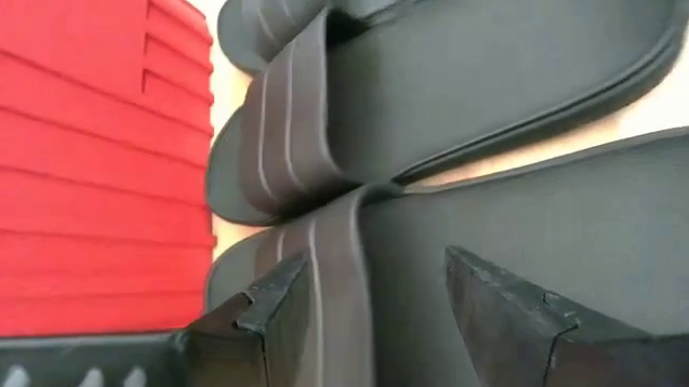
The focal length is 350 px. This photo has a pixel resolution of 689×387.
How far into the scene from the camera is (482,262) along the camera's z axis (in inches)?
3.55

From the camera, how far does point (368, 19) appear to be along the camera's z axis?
19.8 cm

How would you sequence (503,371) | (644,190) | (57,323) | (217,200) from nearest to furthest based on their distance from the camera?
1. (503,371)
2. (644,190)
3. (57,323)
4. (217,200)

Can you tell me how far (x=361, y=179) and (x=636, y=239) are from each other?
0.106 m

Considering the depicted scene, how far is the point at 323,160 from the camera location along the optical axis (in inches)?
6.18

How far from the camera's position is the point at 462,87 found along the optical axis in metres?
0.163

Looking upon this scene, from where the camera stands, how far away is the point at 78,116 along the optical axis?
0.697 ft

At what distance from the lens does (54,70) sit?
20.5 cm

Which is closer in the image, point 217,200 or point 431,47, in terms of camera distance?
point 431,47

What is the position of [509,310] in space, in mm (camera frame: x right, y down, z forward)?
(33, 23, 69)

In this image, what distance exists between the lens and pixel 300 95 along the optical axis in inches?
6.89

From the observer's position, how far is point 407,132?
173 mm

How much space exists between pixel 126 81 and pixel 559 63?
26.3 centimetres

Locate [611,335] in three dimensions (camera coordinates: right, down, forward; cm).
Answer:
(4.2, 2.2, 5.4)

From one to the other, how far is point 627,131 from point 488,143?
5.6 centimetres

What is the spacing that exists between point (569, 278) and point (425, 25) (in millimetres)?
136

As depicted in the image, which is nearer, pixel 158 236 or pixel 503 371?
pixel 503 371

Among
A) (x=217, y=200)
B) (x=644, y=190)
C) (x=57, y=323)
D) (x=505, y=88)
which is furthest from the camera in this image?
(x=217, y=200)

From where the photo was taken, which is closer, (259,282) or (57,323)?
(259,282)

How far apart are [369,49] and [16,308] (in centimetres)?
22.4

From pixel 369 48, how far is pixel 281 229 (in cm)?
11.1

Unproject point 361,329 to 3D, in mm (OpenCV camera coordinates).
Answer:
(7, 52, 134)

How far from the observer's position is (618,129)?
0.145 m
